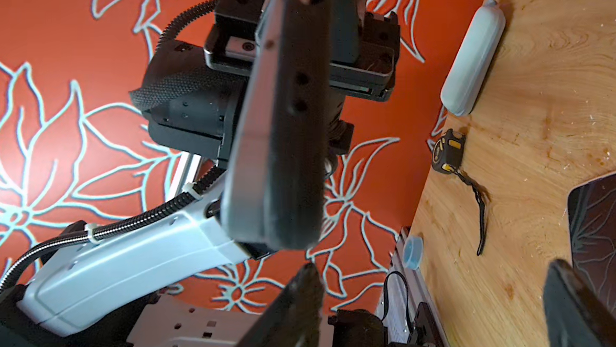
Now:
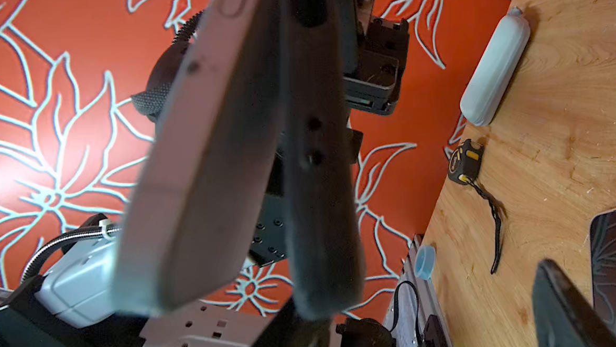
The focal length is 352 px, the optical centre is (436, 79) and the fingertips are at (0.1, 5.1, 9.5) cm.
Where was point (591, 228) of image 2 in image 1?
[569, 201]
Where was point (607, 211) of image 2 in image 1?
[582, 183]
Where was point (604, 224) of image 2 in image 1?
[580, 197]
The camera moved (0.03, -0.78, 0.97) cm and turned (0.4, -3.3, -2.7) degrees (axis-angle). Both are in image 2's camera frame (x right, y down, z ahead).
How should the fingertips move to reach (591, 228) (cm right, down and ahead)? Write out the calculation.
In image 1: (569, 201)
Lens distortion: small, but non-square pixels can throw off triangulation
Estimated depth ≈ 30.6 cm
Right of the camera ≈ 13.5 cm
Down from the camera ≈ 12.1 cm
Offset = (right, down, depth) - fingertips = (13.5, 12.1, 30.6) - (0.1, 5.1, 9.5) = (13.4, 7.0, 21.1) cm
Would the fingertips close on that exact spot? no
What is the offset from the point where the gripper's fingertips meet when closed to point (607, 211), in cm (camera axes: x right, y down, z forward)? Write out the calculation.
In image 1: (582, 183)
Lens distortion: small, but non-square pixels can throw off triangulation
Estimated depth ≈ 29.5 cm
Right of the camera ≈ 14.4 cm
Down from the camera ≈ 10.3 cm
Offset = (right, down, depth) - fingertips = (14.4, 10.3, 29.5) - (0.1, 5.1, 9.5) = (14.3, 5.2, 20.0) cm
Would the fingertips close on that exact spot? no
